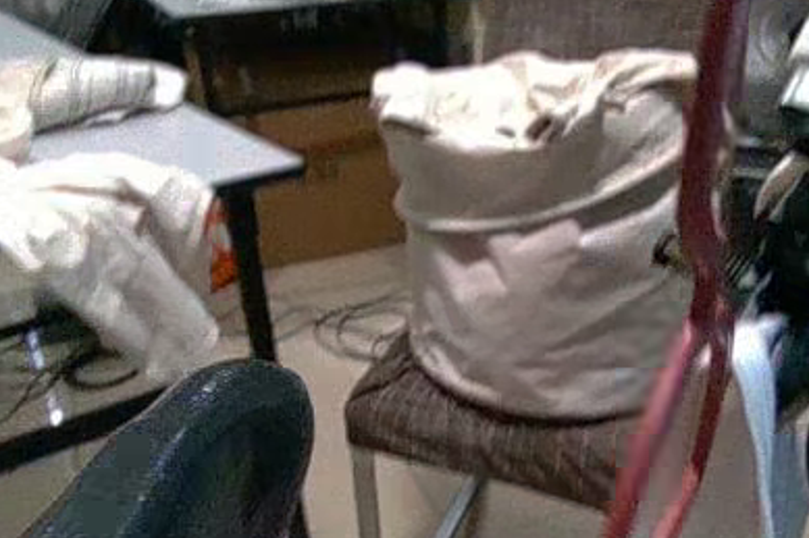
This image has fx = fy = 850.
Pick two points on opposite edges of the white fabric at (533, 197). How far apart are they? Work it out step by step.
True span ≈ 42.4 cm
Edge pixels: (533, 55), (533, 416)
Apparent span = 416 − 55 = 361 px
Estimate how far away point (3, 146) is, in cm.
77.9
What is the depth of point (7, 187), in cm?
70.8
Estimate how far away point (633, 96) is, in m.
0.816
